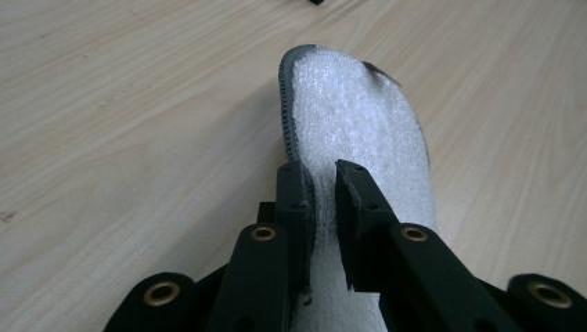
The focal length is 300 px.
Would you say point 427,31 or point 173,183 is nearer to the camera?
point 173,183

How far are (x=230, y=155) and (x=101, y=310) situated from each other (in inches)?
3.26

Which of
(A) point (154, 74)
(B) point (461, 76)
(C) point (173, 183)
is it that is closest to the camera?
(C) point (173, 183)

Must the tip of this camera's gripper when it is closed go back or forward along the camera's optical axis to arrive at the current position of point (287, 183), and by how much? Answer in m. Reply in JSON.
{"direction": "back", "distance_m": 0.024}

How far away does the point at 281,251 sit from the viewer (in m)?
0.064

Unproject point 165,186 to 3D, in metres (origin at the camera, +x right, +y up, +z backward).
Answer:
(-0.060, -0.009, -0.139)

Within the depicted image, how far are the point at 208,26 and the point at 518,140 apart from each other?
21.4cm

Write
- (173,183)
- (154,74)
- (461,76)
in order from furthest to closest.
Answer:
(461,76) > (154,74) > (173,183)

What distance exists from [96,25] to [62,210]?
4.47 inches

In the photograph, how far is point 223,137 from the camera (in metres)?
0.156

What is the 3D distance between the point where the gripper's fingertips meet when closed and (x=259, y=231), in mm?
46

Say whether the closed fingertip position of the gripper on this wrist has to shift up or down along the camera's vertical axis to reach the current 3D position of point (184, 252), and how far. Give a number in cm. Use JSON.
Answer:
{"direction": "down", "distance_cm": 2.9}

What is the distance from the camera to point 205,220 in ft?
0.445

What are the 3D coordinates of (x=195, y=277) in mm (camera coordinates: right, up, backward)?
(-41, -46, -125)

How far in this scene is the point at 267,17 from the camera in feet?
0.671

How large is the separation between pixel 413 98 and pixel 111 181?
178 mm

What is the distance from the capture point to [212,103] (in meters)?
0.165

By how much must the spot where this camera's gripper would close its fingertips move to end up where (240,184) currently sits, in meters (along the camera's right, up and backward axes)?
(-0.036, -0.002, -0.033)

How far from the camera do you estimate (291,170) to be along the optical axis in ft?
0.321

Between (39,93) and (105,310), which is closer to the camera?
(105,310)

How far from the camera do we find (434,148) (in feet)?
0.586

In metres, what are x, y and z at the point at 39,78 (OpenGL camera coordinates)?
(-0.130, 0.045, -0.153)

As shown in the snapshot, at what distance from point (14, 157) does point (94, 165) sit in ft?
0.109

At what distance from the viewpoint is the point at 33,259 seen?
117 mm

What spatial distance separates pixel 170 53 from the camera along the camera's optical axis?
0.175 meters

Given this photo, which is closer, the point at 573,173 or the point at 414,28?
the point at 573,173
